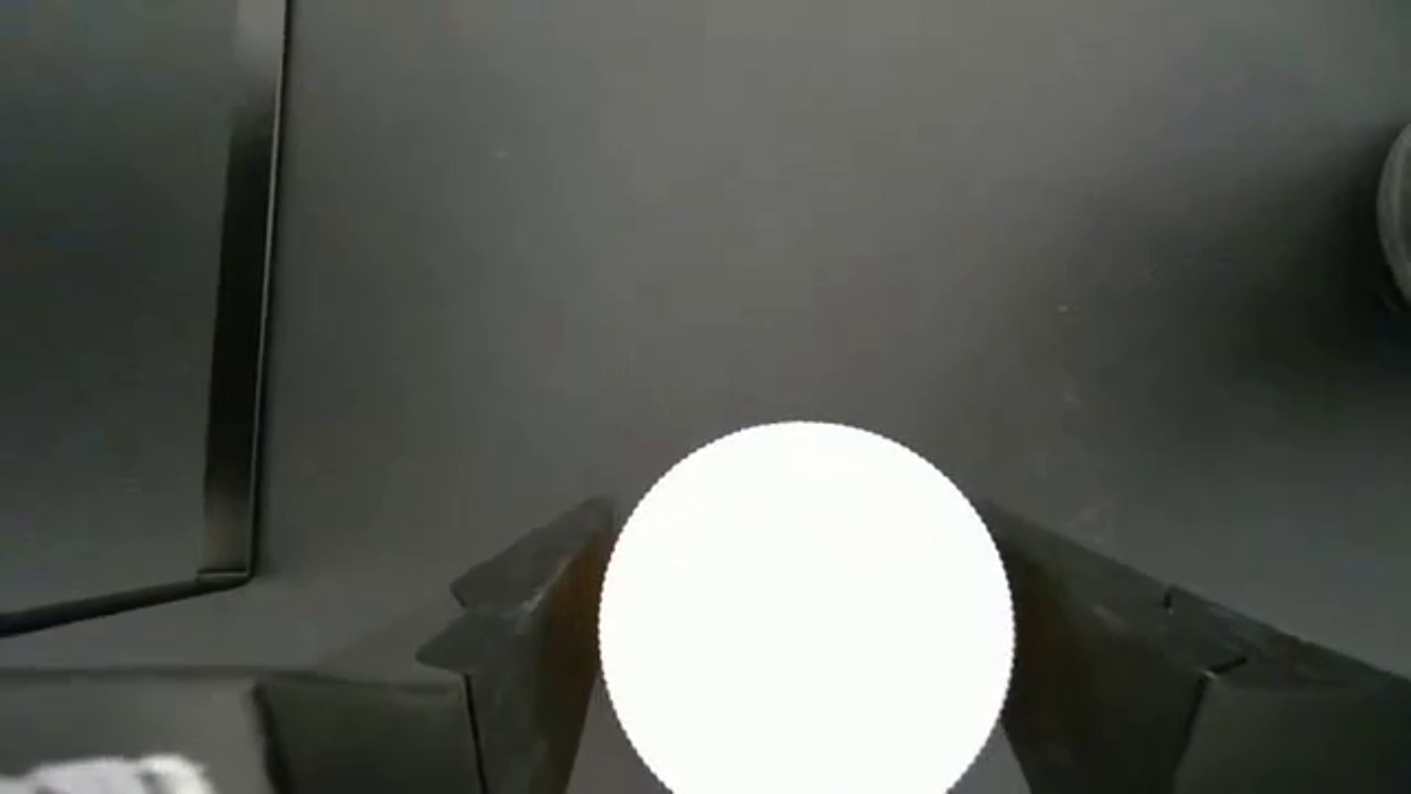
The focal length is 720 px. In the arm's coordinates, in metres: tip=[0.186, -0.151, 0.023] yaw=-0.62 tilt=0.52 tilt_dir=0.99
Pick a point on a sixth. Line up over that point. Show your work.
Sixth: at (805, 607)
Where the gripper would land: (777, 522)
Gap right in the image ≈ 0.001 m
Gap up in the image ≈ -0.008 m
Image right, in the arm's axes = (cos(yaw), sin(yaw)) = (cos(-0.62), sin(-0.62)) = (0.814, -0.581)
Image up, in the arm's axes = (-sin(yaw), cos(yaw)) = (0.581, 0.814)
Move = gap right · image right + gap up · image up = 0.001 · (0.814, -0.581) + (-0.008) · (0.581, 0.814) = (-0.004, -0.007) m
Goal = tip + move = (0.186, -0.151) + (-0.004, -0.007) = (0.182, -0.158) m
Distance to move = √((-0.004)² + (-0.007)²) = 0.008 m
Lined up to begin with (within 0.02 m)? 0.008 < 0.02, so yes
